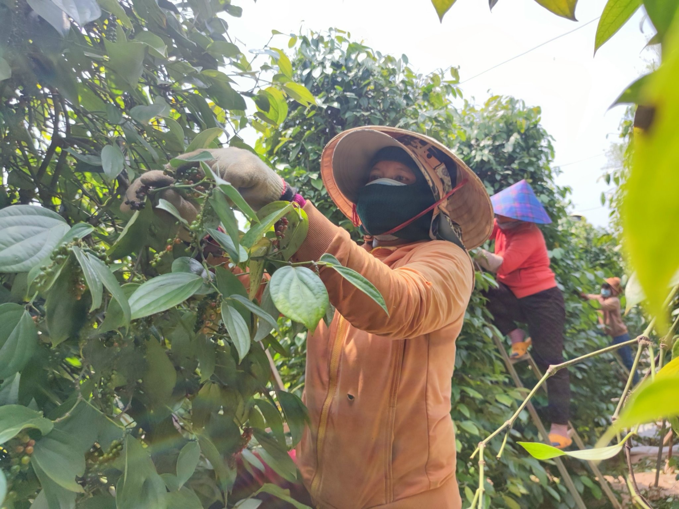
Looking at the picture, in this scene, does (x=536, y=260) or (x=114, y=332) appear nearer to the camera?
(x=114, y=332)

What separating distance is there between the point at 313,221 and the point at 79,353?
1.18ft

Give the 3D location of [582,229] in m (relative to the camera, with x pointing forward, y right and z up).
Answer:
(4.62, 2.44, 0.25)

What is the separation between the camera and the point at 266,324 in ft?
1.82

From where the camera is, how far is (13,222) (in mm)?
411

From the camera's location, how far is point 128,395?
553mm

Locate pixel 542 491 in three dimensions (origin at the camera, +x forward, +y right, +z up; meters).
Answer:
(1.98, 0.87, -1.02)

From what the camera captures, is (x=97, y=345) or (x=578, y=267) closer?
(x=97, y=345)

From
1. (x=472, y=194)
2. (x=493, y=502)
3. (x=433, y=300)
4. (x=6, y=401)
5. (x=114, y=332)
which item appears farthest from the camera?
(x=493, y=502)

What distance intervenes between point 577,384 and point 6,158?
2726 mm

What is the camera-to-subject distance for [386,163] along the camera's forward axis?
3.87 ft

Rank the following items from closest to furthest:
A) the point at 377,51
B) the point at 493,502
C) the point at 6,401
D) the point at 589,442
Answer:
the point at 6,401
the point at 493,502
the point at 377,51
the point at 589,442

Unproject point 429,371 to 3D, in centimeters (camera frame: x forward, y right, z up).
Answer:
(96, 19, -25)

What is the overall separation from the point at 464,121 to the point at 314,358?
7.20 ft

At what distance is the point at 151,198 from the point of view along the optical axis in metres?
0.58

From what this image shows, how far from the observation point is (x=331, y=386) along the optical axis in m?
0.99

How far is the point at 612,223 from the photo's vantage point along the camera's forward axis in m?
2.35

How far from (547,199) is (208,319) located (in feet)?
8.01

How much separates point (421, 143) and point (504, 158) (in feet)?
5.10

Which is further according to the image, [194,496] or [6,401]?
[194,496]

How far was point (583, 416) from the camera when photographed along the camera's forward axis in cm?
248

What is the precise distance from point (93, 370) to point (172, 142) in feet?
1.25

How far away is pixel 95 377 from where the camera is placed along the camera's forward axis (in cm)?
49
